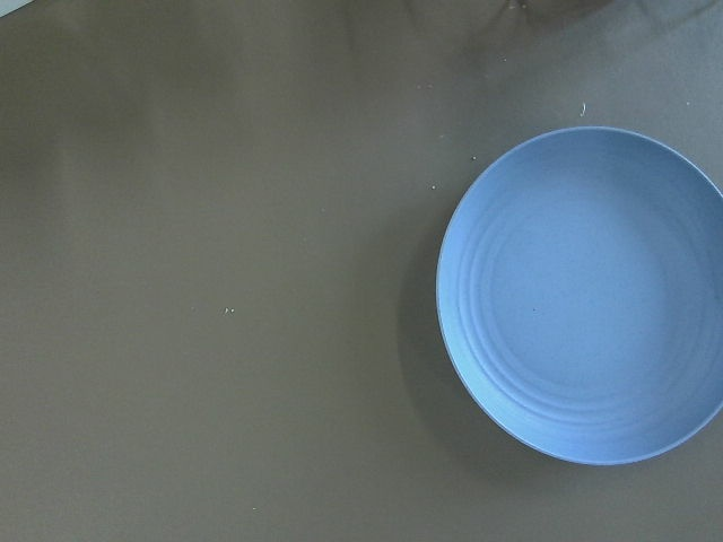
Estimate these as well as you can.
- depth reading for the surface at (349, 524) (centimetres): 35.1
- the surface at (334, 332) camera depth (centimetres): 36.0
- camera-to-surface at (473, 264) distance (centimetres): 36.7
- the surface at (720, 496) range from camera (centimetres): 37.8
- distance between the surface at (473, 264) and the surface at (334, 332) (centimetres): 10.8
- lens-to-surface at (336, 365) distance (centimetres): 35.8
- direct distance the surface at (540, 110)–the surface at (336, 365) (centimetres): 23.8
